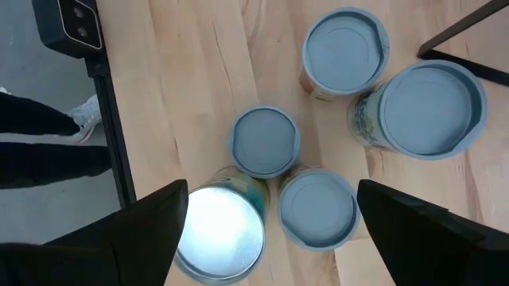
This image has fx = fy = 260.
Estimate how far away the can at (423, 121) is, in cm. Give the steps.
Physical span ~ 6.2 cm
Endpoints: (396, 76), (445, 157)
Span in the image = sqrt((445 - 396)**2 + (157 - 76)**2) = 95 px
Depth = focal length * physical span / span in the image = 260 * 6.2 / 95 = 17.0 cm
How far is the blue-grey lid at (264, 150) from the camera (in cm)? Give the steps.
Physical span ~ 6.3 cm
Endpoints: (264, 106), (264, 178)
Span in the image = 178 - 106 = 72 px
Depth = focal length * physical span / span in the image = 260 * 6.3 / 72 = 22.8 cm
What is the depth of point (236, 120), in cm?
22.9
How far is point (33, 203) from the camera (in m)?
1.144
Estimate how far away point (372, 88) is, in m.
0.204
